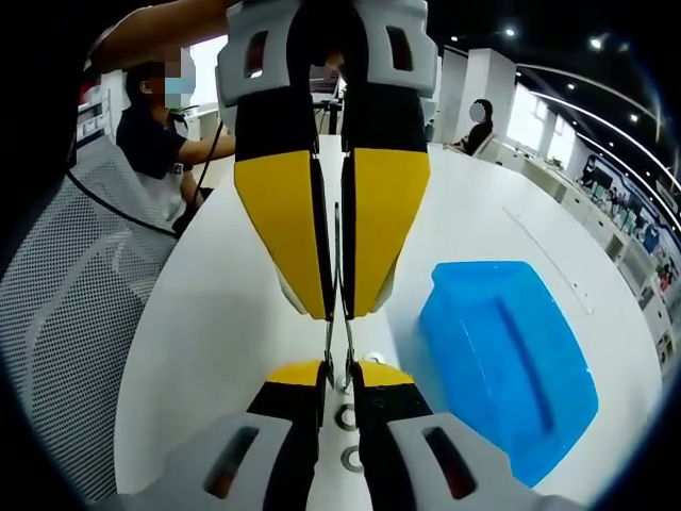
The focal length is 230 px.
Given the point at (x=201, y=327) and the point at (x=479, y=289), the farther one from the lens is the point at (x=479, y=289).
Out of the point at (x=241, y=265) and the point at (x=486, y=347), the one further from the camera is the point at (x=241, y=265).
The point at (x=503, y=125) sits two thousand nine hundred two millimetres from the camera.
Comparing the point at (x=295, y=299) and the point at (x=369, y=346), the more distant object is the point at (x=369, y=346).
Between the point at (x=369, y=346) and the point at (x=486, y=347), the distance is one hundred four millimetres.
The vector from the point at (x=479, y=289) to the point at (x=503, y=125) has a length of four thousand eight hundred fourteen millimetres.
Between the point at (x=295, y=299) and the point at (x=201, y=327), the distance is one hundred thirty-nine millimetres.
